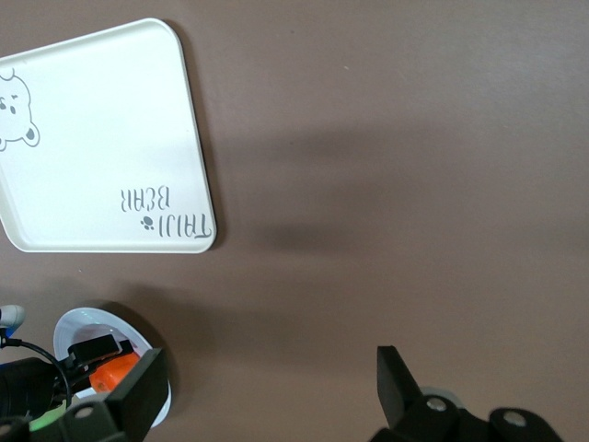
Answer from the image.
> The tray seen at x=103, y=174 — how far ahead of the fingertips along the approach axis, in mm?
around 315 millimetres
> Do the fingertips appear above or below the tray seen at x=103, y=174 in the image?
below
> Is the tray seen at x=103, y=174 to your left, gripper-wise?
yep
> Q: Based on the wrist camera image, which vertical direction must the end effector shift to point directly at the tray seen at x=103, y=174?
up
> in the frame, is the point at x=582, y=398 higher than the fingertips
nope
